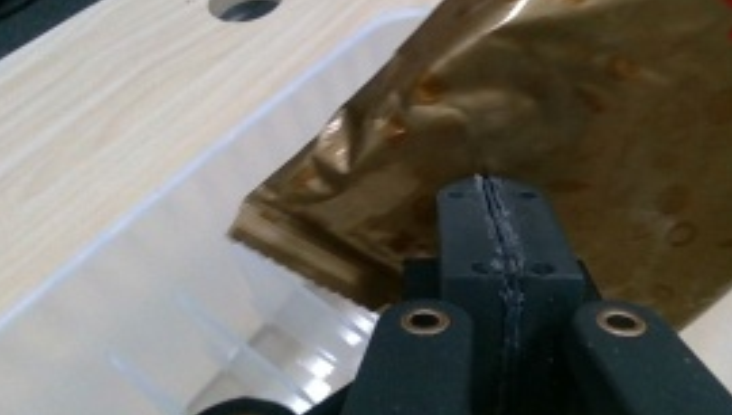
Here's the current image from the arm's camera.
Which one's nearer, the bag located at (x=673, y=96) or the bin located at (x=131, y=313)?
Looks like the bag.

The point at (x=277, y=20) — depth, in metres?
0.388 metres, roughly.

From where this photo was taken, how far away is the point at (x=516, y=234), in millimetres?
Roughly 84 millimetres.

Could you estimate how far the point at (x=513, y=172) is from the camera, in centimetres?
Looks like 10.8 centimetres.

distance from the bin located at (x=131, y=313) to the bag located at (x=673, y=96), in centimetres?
Estimated: 17.9 centimetres.

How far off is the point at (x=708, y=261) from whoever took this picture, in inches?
Roughly 4.6 inches from the viewpoint.

